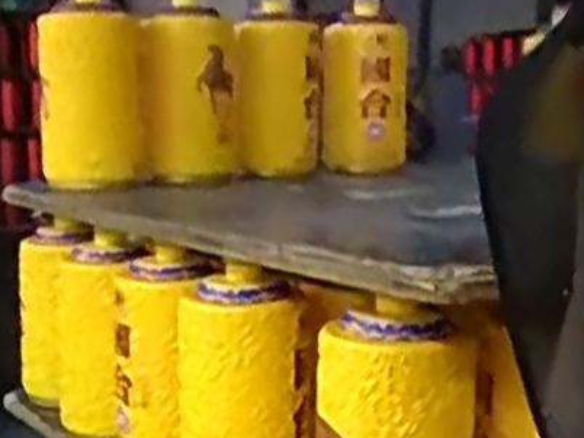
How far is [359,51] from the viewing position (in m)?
1.14

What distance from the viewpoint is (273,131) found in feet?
3.52

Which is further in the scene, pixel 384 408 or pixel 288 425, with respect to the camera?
pixel 288 425

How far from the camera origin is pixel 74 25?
38.68 inches

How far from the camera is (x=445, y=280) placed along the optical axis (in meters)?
0.51

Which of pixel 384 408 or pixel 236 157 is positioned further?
pixel 236 157

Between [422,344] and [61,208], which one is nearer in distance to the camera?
[422,344]

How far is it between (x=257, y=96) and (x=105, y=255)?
0.28 m

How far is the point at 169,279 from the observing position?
77.4cm

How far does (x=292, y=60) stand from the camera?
1.09 m

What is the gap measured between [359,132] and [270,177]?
12.7cm

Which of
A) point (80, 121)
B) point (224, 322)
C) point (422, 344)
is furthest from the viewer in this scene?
point (80, 121)

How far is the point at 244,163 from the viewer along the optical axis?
41.39 inches

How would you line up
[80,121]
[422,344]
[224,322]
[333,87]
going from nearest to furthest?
[422,344] < [224,322] < [80,121] < [333,87]

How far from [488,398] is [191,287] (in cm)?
24.4

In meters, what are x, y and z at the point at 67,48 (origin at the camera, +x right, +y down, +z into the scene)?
(-0.210, -0.160, 0.968)

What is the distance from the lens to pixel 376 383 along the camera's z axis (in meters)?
0.57

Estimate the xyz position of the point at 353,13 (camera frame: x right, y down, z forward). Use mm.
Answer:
(67, -226, 1162)

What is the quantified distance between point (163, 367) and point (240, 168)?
32.3 centimetres

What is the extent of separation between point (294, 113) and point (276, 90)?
0.102ft

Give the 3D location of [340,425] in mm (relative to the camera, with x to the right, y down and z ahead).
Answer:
(28, 118, 589)

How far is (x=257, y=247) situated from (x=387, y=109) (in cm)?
55.9

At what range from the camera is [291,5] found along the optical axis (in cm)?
110.7
